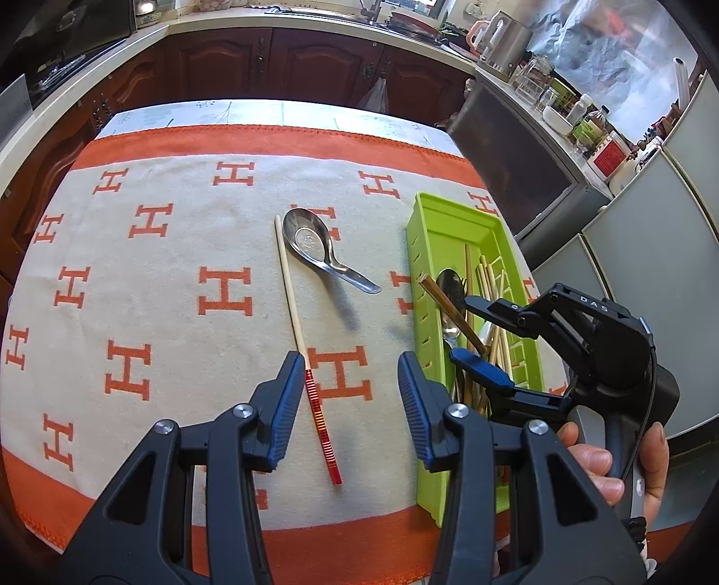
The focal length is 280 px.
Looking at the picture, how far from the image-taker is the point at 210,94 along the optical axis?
0.684m

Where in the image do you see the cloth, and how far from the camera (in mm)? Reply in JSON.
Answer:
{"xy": [179, 251], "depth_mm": 215}

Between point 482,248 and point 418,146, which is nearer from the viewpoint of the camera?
point 482,248

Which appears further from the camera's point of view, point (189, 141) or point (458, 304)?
point (189, 141)

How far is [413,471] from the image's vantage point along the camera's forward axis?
17.7 cm

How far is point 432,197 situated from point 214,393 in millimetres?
268

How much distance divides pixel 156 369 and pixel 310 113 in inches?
16.46

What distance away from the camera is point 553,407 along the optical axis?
0.148m

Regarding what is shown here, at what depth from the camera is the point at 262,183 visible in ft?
0.913

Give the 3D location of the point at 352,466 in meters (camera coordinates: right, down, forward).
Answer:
(0.000, 0.135, 0.171)

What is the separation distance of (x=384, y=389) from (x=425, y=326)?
0.060m

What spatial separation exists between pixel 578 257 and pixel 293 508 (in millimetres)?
732

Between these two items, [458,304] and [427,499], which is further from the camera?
[458,304]

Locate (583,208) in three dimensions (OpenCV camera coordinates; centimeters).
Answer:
(58.4, -18.7, 49.7)

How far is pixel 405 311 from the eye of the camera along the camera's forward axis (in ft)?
0.814

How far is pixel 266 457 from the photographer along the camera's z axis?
0.211 ft

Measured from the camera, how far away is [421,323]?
229 millimetres

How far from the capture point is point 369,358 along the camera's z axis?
0.217m
